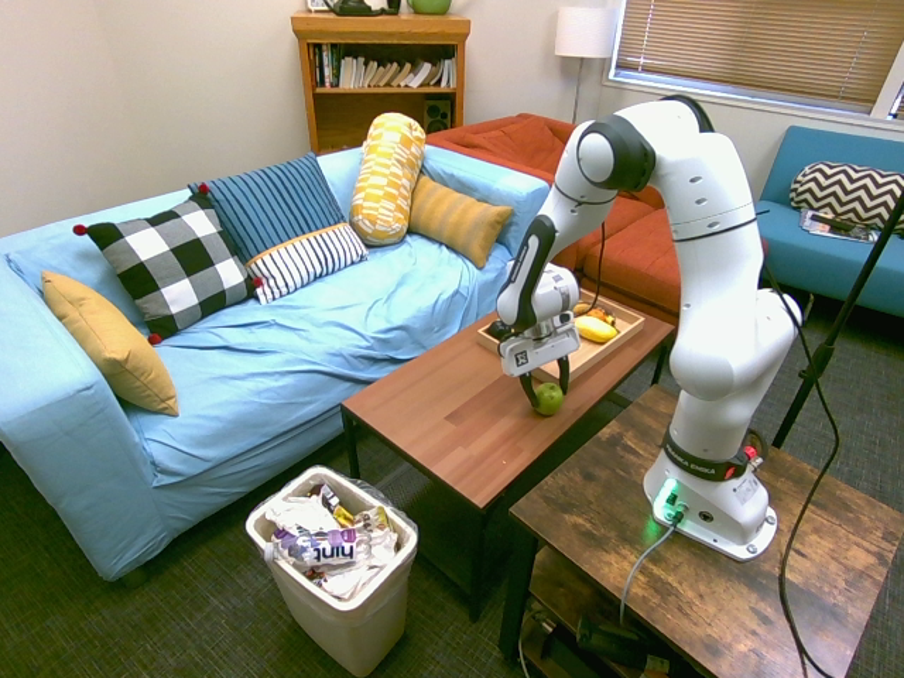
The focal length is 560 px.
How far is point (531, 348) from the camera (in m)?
1.26
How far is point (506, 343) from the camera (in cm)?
124.3
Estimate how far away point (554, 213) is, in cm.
98.4
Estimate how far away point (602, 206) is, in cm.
95.6
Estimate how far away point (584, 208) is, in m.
0.95
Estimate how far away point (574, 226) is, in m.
0.98
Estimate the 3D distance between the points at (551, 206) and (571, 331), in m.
0.38
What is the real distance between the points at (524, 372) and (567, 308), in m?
0.19
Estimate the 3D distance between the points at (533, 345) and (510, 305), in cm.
19.1
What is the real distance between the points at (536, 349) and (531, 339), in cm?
2.8
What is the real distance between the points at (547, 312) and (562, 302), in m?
0.04
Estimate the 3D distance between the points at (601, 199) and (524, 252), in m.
0.17
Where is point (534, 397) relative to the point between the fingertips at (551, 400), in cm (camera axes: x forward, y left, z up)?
-3.5, 4.5, 1.0
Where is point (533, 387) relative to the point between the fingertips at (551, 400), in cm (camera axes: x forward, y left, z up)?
-4.1, 4.9, 3.3
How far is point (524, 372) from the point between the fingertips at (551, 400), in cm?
12.0
